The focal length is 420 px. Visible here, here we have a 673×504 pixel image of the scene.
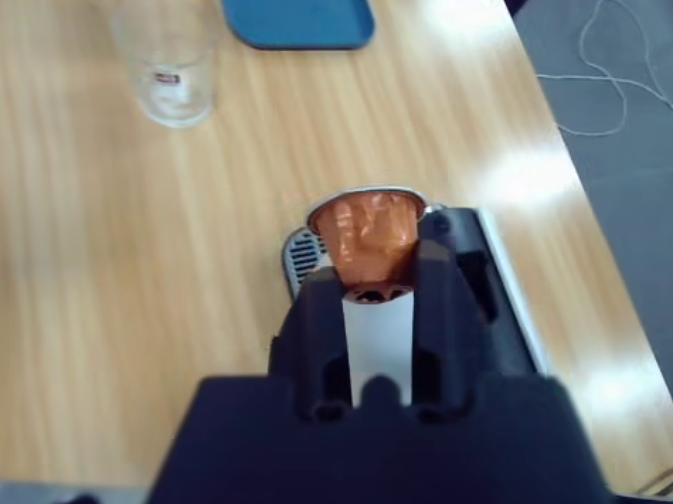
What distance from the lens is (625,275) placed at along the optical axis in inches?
57.04

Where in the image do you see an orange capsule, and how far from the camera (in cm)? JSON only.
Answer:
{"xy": [370, 238], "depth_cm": 11.0}

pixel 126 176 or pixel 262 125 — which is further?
pixel 262 125

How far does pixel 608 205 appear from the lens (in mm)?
1535

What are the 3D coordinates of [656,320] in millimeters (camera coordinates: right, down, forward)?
(1169, 248, 1419)

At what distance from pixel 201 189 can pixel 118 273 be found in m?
0.103

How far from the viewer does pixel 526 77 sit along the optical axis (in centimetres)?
55.8

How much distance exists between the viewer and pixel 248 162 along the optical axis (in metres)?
0.425

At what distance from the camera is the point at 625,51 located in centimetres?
186.5

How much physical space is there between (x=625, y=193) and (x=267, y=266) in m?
1.709

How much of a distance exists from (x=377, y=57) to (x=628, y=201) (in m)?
1.529

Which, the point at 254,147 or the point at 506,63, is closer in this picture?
the point at 254,147

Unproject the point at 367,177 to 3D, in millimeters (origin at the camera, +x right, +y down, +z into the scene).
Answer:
(33, -78, 450)

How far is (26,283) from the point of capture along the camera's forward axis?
346mm

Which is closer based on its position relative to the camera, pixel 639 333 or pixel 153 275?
pixel 153 275

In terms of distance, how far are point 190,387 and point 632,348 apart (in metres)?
0.479

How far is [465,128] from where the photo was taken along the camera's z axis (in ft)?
1.652

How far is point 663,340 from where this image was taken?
1397 millimetres
